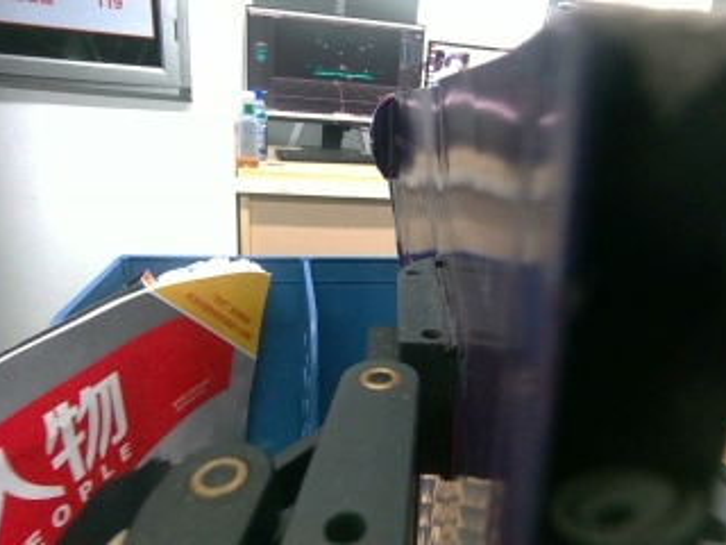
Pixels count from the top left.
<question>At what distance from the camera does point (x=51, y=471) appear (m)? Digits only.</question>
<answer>0.153</answer>
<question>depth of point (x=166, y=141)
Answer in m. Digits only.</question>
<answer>1.297</answer>
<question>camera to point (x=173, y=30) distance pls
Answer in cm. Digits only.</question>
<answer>120.5</answer>
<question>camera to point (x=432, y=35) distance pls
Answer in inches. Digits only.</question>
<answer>65.9</answer>
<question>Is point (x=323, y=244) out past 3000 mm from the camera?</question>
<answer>no</answer>
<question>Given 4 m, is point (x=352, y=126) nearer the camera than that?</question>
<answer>yes</answer>
